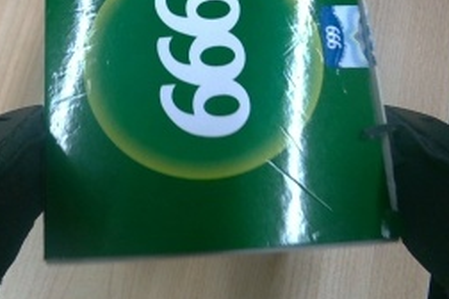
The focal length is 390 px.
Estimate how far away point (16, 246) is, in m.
0.08
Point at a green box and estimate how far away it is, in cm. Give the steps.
Position in the image: (212, 104)
Edges: (47, 90), (376, 90)
Size in pixels = 376 - 47 = 329 px
Physical size: about 7.3 cm
Depth = focal length * physical size / size in pixels = 390 * 7.3 / 329 = 8.7 cm
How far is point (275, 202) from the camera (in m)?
0.08
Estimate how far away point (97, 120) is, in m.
0.08
